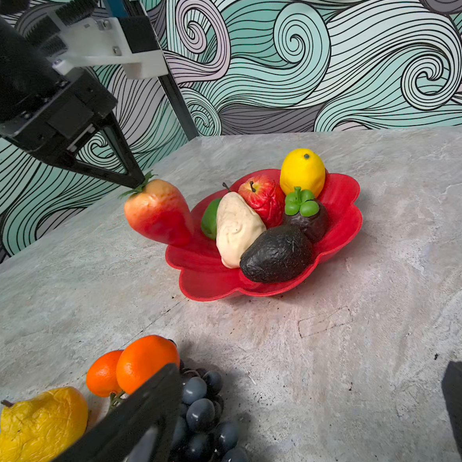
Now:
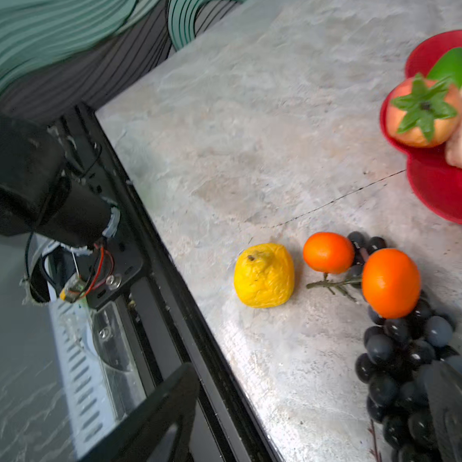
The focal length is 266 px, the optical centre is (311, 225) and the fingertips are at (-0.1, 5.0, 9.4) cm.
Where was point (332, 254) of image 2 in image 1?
[111, 370]
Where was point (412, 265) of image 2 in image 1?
[165, 343]
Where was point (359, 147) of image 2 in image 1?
[170, 280]
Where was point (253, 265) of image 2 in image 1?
[13, 413]
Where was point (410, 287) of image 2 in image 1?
[158, 358]
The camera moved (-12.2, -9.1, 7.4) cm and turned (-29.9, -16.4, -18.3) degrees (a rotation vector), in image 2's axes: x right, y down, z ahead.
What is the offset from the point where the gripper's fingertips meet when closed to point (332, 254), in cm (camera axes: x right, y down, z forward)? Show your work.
Same point in image 1: (111, 370)
Lens distortion: small
Corrected for the turn = (111, 370) rotated by (29.9, 16.4, 18.3) degrees = (213, 168)
Shift in x = 213 - 332 = -119 px
Pixels from centre = 213 - 311 = -98 px
Depth = (focal length * move right - pixels from centre * move ahead) / shift = (266 * (-12.2) - (-98) * 7.4) / (-119) = (-3245.2 - (-725.2)) / (-119) = -2520 / (-119) = 21.2 cm
Right of the camera = (x - centre x) * depth / focal length = (332 - 311) * 21.2 / 266 = 1.7 cm
Down from the camera = (y - centre y) * depth / focal length = (254 - 225) * 21.2 / 266 = 2.3 cm
Offset = (right, down, depth) - fingertips = (1.7, 2.3, 21.2) - (-0.1, 5.0, 9.4) = (1.8, -2.7, 11.8) cm
Would the fingertips close on that exact spot? no
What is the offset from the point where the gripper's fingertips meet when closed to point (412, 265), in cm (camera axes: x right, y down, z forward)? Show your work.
Same point in image 1: (165, 343)
Lens distortion: small
Corrected for the turn = (165, 343) rotated by (29.9, 16.4, 18.3) degrees = (253, 162)
Shift in x = 253 - 412 = -159 px
Pixels from centre = 253 - 311 = -58 px
Depth = (focal length * move right - pixels from centre * move ahead) / shift = (266 * (-12.2) - (-58) * 7.4) / (-159) = (-3245.2 - (-429.2)) / (-159) = -2816 / (-159) = 17.7 cm
Right of the camera ~ 6.7 cm
Down from the camera ~ 2.5 cm
Offset = (right, down, depth) - fingertips = (6.7, 2.5, 17.7) - (-0.1, 5.0, 9.4) = (6.8, -2.5, 8.3) cm
Would the fingertips close on that exact spot? no
